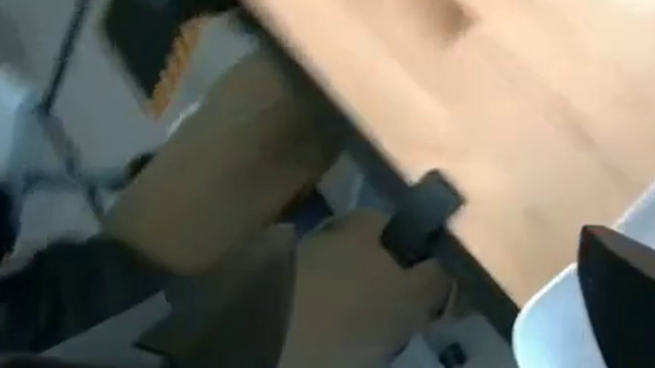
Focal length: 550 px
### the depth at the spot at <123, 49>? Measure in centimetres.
199.3

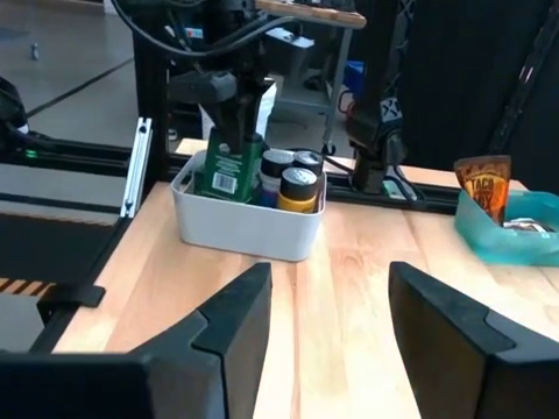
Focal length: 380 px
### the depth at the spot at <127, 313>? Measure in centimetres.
39.6

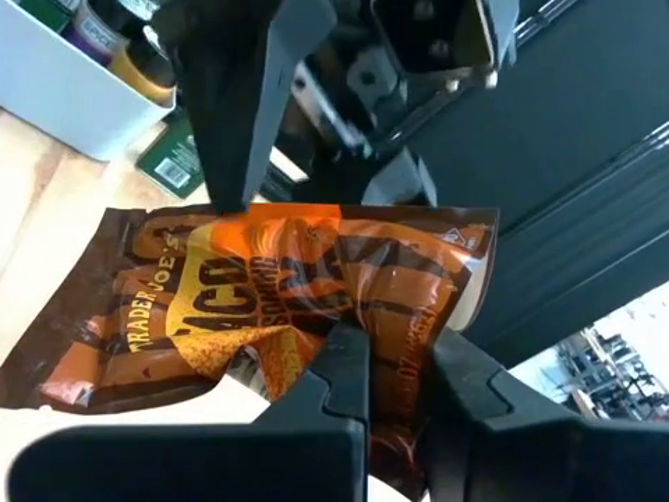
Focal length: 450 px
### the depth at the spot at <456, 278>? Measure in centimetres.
9.5

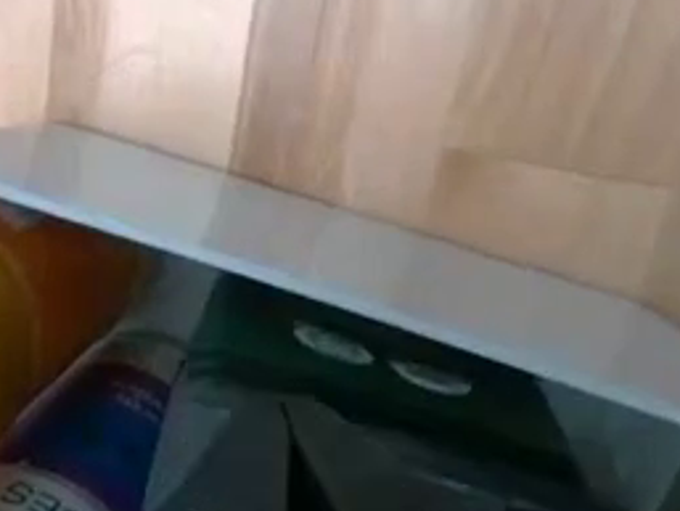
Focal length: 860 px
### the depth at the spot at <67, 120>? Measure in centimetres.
20.2

